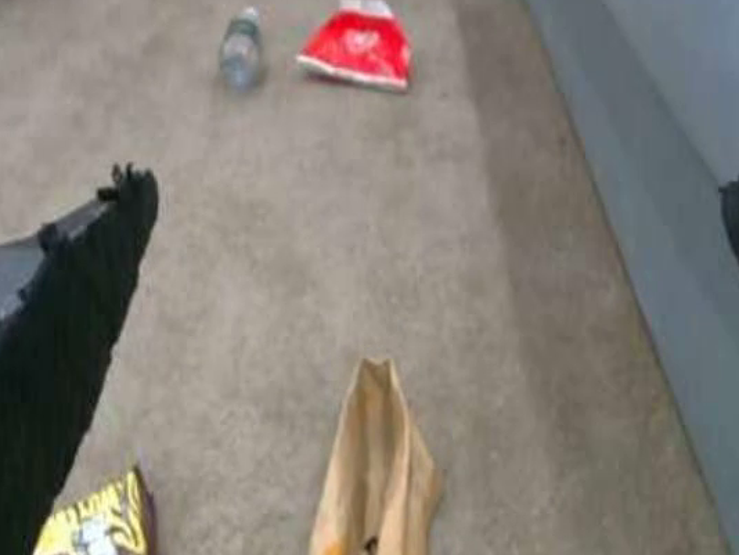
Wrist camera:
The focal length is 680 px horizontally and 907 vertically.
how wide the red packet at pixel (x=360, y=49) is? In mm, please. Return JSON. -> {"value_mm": 142}
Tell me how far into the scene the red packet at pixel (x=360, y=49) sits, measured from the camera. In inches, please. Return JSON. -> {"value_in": 38.9}
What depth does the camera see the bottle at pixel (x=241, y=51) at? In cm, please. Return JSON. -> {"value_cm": 96.1}
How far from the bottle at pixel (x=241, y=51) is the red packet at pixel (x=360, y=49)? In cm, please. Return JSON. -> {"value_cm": 17.0}
